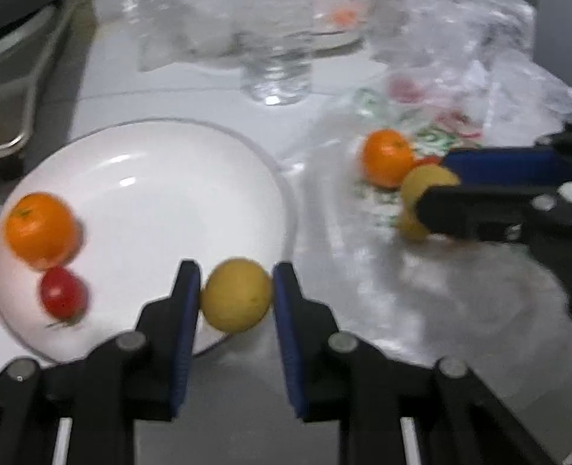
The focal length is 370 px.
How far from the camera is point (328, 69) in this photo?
364mm

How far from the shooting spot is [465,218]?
0.11 meters

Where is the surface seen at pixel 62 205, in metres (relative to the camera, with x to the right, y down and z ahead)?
(-0.123, -0.012, 0.175)

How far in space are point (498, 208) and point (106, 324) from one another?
0.583 ft

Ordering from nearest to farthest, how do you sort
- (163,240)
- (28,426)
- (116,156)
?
(28,426) → (163,240) → (116,156)

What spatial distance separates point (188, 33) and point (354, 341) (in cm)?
36.1

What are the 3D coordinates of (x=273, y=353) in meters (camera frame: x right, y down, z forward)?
(-0.005, 0.059, 0.172)

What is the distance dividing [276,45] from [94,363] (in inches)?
10.65

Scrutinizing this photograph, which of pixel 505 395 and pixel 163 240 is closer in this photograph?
pixel 505 395

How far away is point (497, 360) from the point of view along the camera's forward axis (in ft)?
0.55

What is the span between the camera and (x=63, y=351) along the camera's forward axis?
137mm

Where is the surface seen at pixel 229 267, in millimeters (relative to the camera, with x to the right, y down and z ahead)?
(-18, 11, 116)

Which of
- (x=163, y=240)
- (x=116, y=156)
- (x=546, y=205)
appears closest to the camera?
(x=546, y=205)

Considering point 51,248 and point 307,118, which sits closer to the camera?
point 51,248

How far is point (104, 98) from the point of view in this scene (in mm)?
311

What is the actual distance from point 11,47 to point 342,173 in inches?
11.92

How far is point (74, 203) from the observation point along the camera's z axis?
0.21 meters

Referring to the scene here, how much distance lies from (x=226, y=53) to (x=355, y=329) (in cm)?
32.9

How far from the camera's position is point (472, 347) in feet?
0.57

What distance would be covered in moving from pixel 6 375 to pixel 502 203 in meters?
0.14

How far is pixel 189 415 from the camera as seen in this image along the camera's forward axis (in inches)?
5.87

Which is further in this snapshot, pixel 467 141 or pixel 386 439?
pixel 467 141

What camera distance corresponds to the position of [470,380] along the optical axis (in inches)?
2.75
